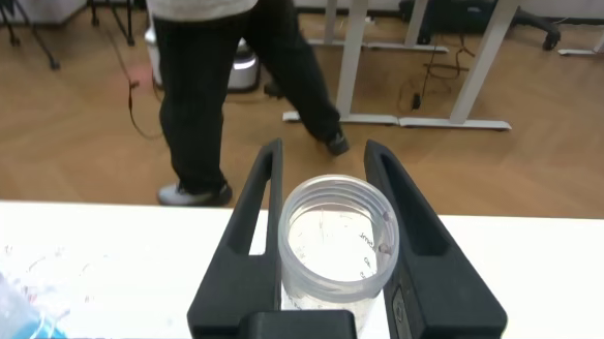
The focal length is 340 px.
**Which sits closer to the camera, pixel (93, 271) or pixel (134, 182), in this frame?**
Pixel (93, 271).

**the depth at pixel (63, 248)? A rough figure will do.**
31 cm.

**which one closer to camera, pixel (213, 38) or pixel (539, 227)?**
Pixel (539, 227).

**Tell which is farther away: pixel (48, 152) or pixel (136, 263).**
Pixel (48, 152).

**What's the spatial distance between pixel (48, 152) and pixel (136, 263)? A rough figure will do.**
150 cm.

**Measure the straight-line distance from pixel (63, 248) to pixel (134, 182). A rough figure will do.**
112 cm.

**Based on this photo, what's the distance between pixel (539, 227) and pixel (213, 38)? A rough figure will do.**
79 cm.

